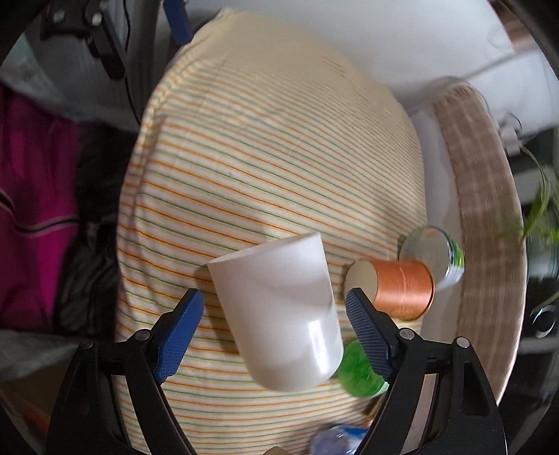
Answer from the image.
The distance between the camera and the orange cup seen at [395, 289] comes out to 16 cm.
From the lens, the spot at pixel [399, 246] is about 26 cm away.
Between the green bottle seen at [360, 371] and the spot at pixel [121, 241], the one lying at greater depth is the green bottle seen at [360, 371].
The range from the camera to the spot at pixel [358, 130] is 25 cm.
Relative to the spot at pixel [296, 313], the spot at pixel [452, 280] is further back by 8 cm.
Along the viewing axis, the spot at pixel [247, 410] lies beyond the spot at pixel [234, 312] by 3 cm.
